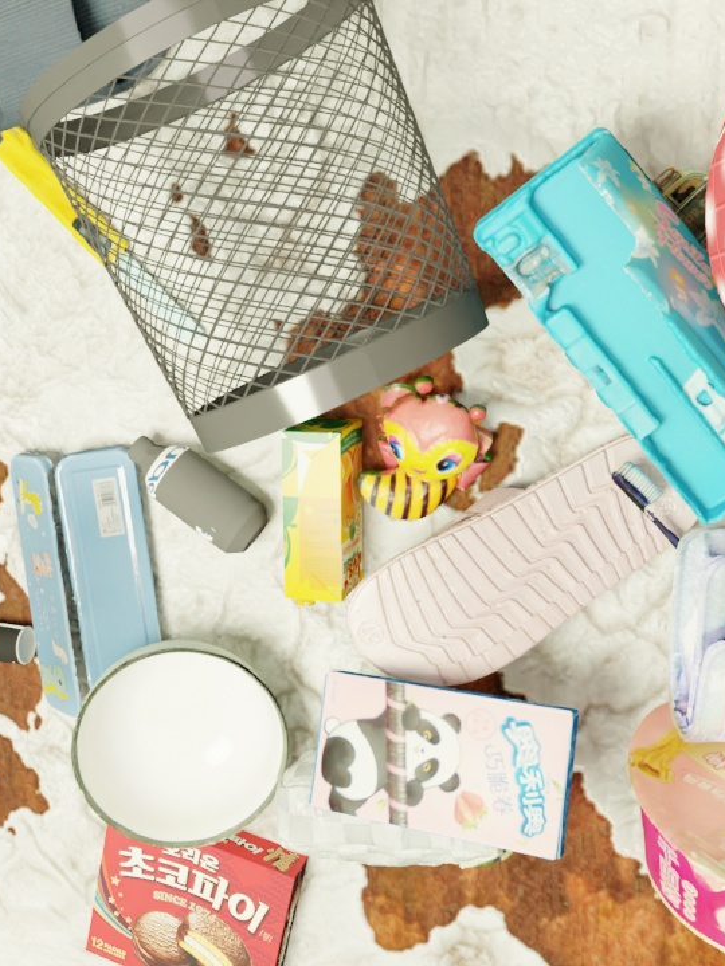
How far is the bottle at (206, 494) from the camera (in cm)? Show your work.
Edge pixels: (133, 443), (258, 536)
Physical span ≈ 11.2 cm
Apparent span = √((258 - 133)² + (536 - 443)²) = 156 px
Focal length ≈ 1230 px
Distance from the camera = focal length × physical span / apparent span = 1230 × 11.2 / 156 = 88.3 cm
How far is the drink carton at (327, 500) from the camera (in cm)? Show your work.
Edge pixels: (321, 418), (323, 602)
Physical span ≈ 12.6 cm
Apparent span = √((323 - 321)² + (602 - 418)²) = 184 px
Distance from the camera = focal length × physical span / apparent span = 1230 × 12.6 / 184 = 84.2 cm
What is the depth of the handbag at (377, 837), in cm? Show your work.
Edge pixels: (291, 765), (487, 864)
Physical span ≈ 14.9 cm
Apparent span = √((487 - 291)² + (864 - 765)²) = 220 px
Distance from the camera = focal length × physical span / apparent span = 1230 × 14.9 / 220 = 83.3 cm
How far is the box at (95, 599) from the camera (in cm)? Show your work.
Edge pixels: (38, 453), (74, 717)
Physical span ≈ 20.2 cm
Apparent span = √((74 - 38)² + (717 - 453)²) = 266 px
Distance from the camera = focal length × physical span / apparent span = 1230 × 20.2 / 266 = 93.4 cm
